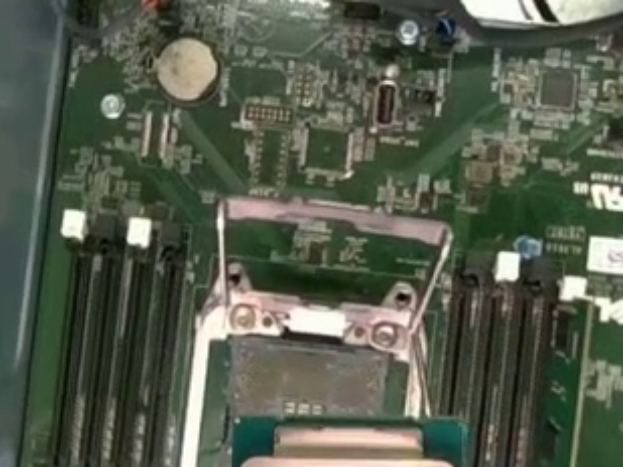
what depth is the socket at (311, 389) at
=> about 26.0cm
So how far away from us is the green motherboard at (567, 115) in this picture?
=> about 26.8cm
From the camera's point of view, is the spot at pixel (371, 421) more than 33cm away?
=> no
